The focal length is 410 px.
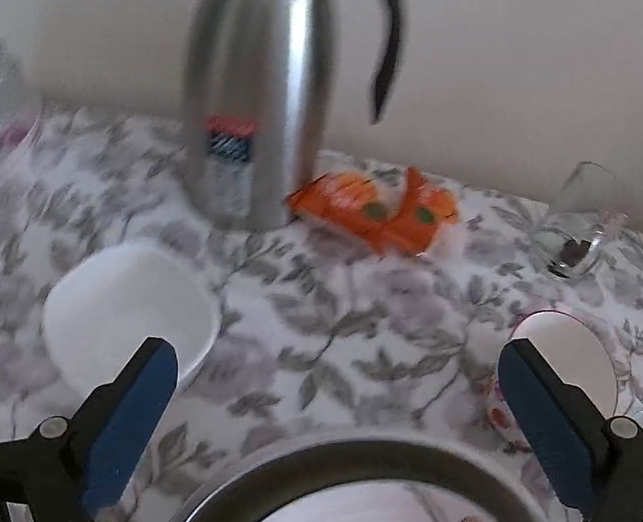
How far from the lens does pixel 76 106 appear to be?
1.456 feet

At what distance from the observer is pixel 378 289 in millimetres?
351

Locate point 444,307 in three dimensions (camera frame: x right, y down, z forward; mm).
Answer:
(108, 42, 347)

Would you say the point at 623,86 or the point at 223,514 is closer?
the point at 223,514

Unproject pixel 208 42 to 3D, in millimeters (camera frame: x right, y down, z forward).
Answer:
(-81, -152, 249)

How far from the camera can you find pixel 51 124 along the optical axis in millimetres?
415

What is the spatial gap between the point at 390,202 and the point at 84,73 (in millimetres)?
421

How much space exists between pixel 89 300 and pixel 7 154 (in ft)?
0.87

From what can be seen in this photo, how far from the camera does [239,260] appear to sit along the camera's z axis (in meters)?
0.35

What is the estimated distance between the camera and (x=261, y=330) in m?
0.31

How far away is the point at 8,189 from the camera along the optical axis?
13.41 inches

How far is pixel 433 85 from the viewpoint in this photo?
41.5 cm

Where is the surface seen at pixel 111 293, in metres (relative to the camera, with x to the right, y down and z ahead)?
(-0.154, 0.026, 0.272)

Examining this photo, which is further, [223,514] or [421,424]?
[421,424]

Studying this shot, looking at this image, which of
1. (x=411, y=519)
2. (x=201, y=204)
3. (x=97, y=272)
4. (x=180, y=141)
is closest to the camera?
(x=411, y=519)

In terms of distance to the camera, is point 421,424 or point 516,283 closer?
point 421,424

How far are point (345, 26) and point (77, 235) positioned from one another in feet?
1.11

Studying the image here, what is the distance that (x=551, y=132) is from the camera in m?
0.44

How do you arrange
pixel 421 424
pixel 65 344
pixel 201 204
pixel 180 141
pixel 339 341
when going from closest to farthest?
pixel 65 344 < pixel 421 424 < pixel 339 341 < pixel 201 204 < pixel 180 141

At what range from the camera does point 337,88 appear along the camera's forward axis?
0.43 m

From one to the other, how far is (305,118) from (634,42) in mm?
411

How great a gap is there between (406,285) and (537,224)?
0.605 ft

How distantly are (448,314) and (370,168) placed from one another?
0.20 meters
